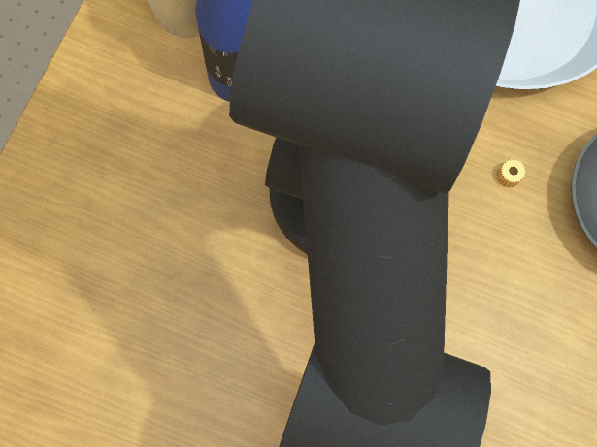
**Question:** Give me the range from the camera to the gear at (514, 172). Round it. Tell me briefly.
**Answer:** About 81 cm from the camera.

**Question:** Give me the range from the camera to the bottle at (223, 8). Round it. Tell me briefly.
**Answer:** About 67 cm from the camera.

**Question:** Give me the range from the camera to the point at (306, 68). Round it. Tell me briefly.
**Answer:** About 38 cm from the camera.

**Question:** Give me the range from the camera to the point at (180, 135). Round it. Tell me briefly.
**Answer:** About 82 cm from the camera.

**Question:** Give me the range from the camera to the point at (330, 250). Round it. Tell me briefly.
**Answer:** About 46 cm from the camera.

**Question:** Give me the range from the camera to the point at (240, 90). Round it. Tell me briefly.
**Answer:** About 39 cm from the camera.

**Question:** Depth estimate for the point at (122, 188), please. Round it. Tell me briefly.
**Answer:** The point at (122, 188) sits about 81 cm away.

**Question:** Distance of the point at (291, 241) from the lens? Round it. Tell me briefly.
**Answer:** It's roughly 79 cm from the lens.

